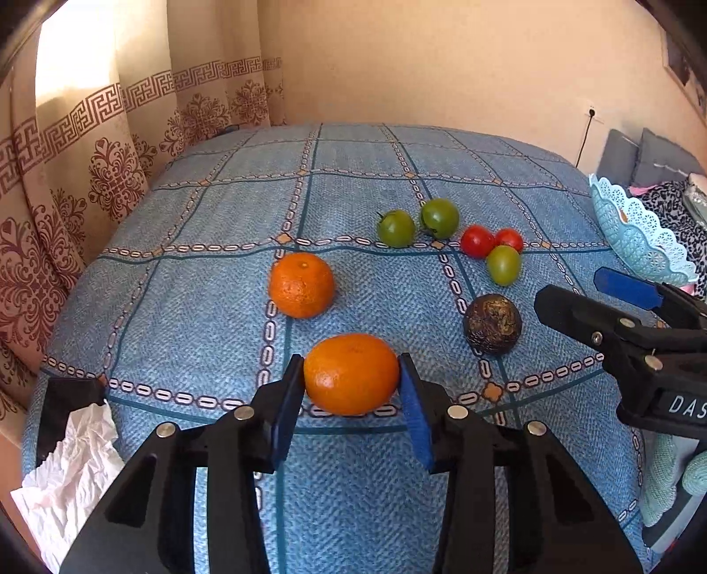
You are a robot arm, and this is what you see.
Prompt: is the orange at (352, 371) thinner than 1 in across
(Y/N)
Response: N

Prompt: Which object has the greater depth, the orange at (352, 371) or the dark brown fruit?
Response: The dark brown fruit

